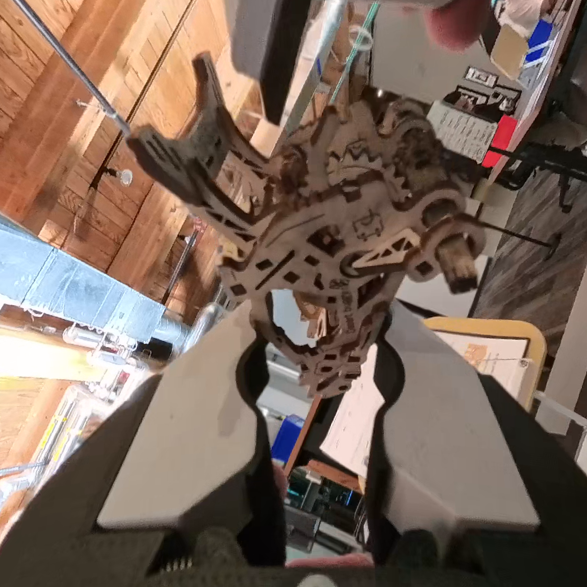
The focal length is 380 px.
Please tell me the depth of the point at <495, 172> as seen from the camera. [m]
Answer: around 2.73 m
Which is the far one, the point at <494, 95> or the point at <180, 174>?
Answer: the point at <494, 95>
Which one's further back, the point at <151, 346> or the point at <83, 348>?
Answer: the point at <151, 346>
